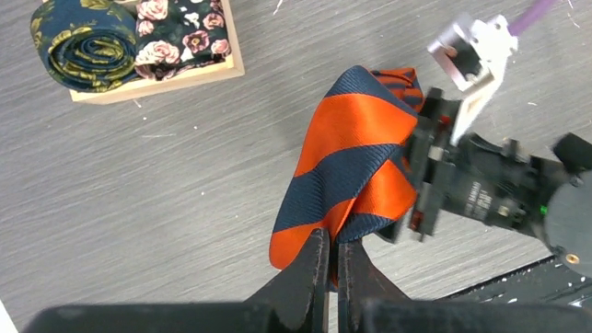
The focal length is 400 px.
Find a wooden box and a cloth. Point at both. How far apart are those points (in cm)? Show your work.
Wooden box: at (228, 70), depth ≈ 38.3 cm
Cloth: at (182, 43), depth ≈ 34.5 cm
Gap in the image plane ≈ 3.2 cm
Depth gap = 38.3 − 34.5 = 3.8 cm
Distance = √(gap in the image plane² + depth gap²) = √(3.2² + 3.8²) = 5.0 cm
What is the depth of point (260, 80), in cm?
42.9
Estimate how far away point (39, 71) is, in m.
0.421
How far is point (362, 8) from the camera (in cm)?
42.1
